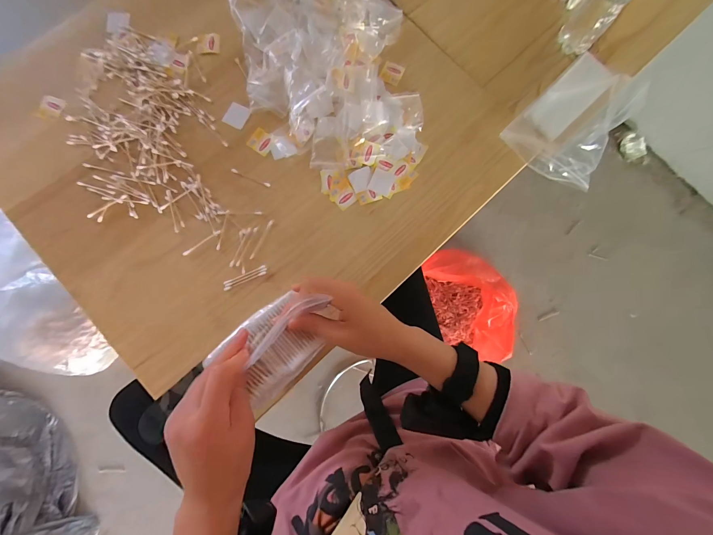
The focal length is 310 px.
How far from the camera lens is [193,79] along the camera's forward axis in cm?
56.1

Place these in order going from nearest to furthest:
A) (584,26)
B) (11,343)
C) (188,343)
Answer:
(188,343)
(584,26)
(11,343)

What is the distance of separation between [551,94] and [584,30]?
0.417ft

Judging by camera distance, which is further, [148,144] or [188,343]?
[148,144]

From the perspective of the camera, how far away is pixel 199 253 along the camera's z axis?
51.3 centimetres

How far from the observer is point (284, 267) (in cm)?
51.9

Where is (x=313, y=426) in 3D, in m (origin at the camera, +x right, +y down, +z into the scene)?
(-0.139, 0.518, 1.005)

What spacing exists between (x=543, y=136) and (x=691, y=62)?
968 millimetres

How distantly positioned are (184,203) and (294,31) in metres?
0.358

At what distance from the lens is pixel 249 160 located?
54.8cm

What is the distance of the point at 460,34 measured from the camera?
2.025ft

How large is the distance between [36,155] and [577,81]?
99.3 centimetres

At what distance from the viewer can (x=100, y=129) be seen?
0.530 metres

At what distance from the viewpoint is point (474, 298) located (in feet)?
3.215

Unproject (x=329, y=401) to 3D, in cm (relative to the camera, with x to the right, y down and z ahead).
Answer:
(-9.1, 44.5, 102.8)

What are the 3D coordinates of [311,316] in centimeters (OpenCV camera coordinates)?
(-4.5, 4.9, 31.1)

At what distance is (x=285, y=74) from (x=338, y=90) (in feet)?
0.312

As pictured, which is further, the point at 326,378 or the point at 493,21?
the point at 326,378

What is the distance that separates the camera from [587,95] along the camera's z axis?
60.5 cm

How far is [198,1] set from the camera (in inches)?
22.93

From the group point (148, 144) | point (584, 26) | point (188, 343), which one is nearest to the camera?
point (188, 343)

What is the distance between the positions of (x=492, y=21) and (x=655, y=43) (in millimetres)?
354
